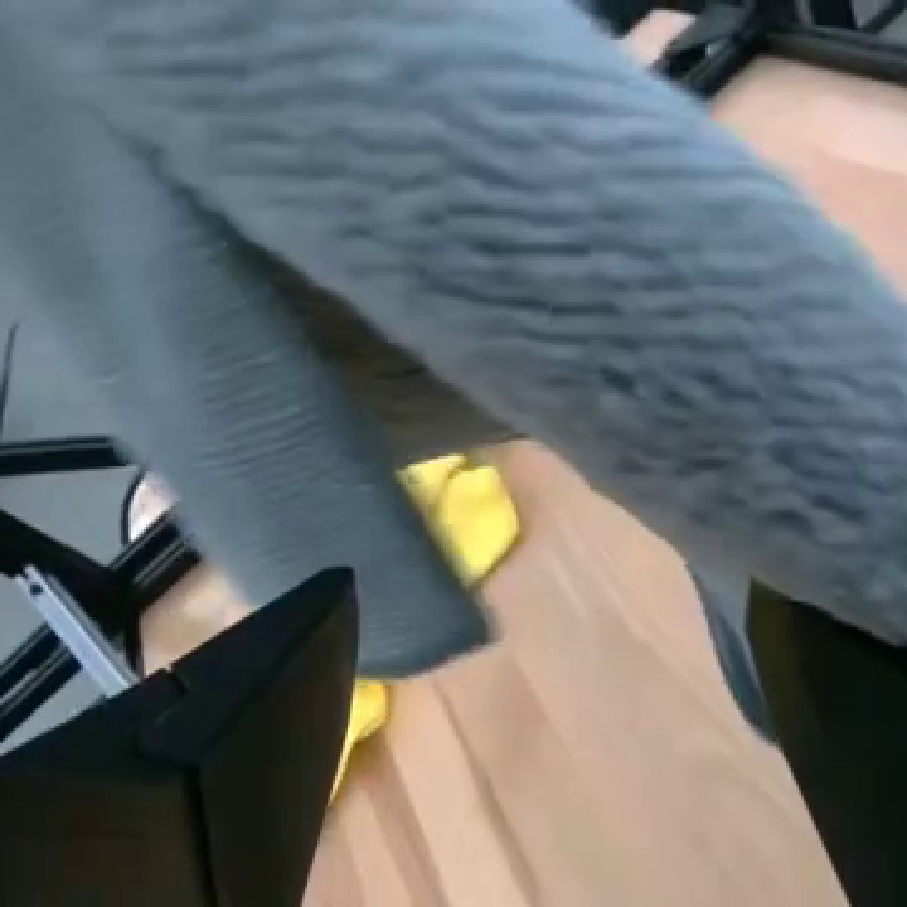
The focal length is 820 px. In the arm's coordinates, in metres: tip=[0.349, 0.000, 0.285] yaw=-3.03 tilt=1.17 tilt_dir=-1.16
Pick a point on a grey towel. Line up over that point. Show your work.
Grey towel: at (621, 278)
Going straight down, the gripper lands: right of the picture
Gap right in the picture: about 0.030 m (measured in the arm's xy plane; from this camera angle, the point appears left of the landing spot)
Gap up in the picture: about 0.007 m
Picture right, in the arm's axes = (cos(yaw), sin(yaw)) = (cos(-3.03), sin(-3.03)) = (-0.994, -0.111)
Picture up, in the arm's axes = (-sin(yaw), cos(yaw)) = (0.111, -0.994)
Move = gap right * picture right + gap up * picture up = 0.030 * (-0.994, -0.111) + 0.007 * (0.111, -0.994) = (-0.029, -0.010) m
New position = tip + move = (0.349, 0.000) + (-0.029, -0.010) = (0.320, -0.010) m
Distance to move = sqrt((-0.029)^2 + (-0.010)^2) = 0.031 m
Lined up to begin with (within 0.02 m)? 0.031 >= 0.02, so no
